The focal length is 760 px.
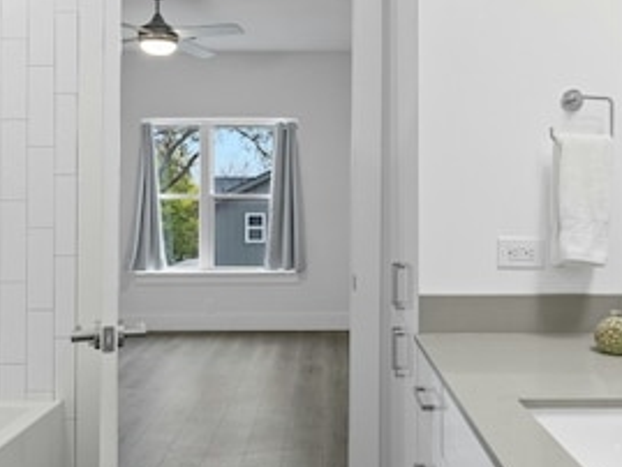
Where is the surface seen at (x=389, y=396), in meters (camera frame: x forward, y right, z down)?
(2.68, 0.28, 0.57)

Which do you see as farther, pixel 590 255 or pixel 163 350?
pixel 163 350

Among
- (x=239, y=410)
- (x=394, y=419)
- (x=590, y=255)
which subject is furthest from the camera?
(x=239, y=410)

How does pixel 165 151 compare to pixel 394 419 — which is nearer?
pixel 394 419

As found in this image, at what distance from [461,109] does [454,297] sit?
48 cm

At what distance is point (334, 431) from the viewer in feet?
12.9

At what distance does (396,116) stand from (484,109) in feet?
1.57

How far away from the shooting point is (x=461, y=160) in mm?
1917

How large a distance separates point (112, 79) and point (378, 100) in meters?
1.17

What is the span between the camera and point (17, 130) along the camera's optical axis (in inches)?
105

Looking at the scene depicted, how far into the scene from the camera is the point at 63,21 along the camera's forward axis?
8.70 feet

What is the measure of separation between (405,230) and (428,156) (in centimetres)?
29

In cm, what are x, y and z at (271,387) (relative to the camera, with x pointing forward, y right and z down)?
(491, -25, 97)

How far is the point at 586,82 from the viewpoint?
1.92m

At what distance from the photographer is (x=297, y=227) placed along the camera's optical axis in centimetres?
689

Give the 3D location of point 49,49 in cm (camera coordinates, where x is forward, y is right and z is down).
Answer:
(265, -91, -65)

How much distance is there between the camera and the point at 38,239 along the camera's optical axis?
8.85ft

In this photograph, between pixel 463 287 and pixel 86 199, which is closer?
pixel 463 287

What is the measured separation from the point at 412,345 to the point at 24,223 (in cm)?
148

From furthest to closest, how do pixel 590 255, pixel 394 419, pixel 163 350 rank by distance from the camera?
pixel 163 350 > pixel 394 419 > pixel 590 255

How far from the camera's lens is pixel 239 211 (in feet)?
23.2

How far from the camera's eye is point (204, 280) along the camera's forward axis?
6931 millimetres

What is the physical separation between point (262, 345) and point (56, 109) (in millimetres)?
3916
